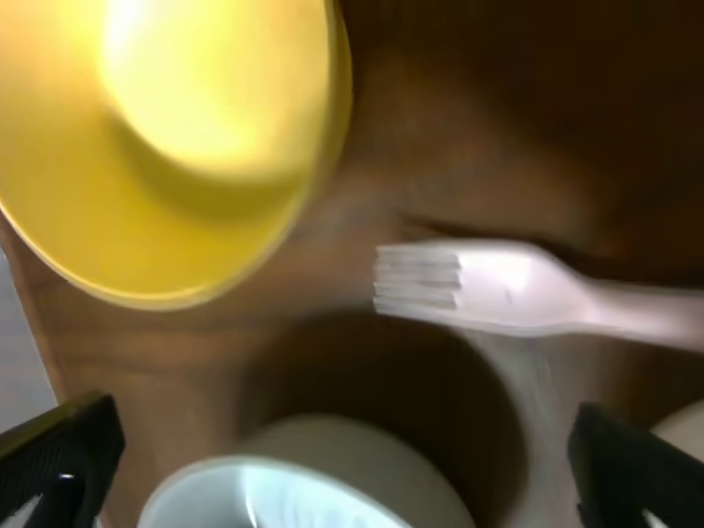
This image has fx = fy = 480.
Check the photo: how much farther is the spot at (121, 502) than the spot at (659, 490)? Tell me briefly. About 154 millimetres further away.
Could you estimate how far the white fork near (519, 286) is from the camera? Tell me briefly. 139 millimetres, roughly.
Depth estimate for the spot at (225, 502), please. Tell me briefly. 187 millimetres.
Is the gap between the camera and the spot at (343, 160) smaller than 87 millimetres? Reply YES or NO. NO
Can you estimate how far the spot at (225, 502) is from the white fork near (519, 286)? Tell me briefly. About 141 millimetres, straight-line.
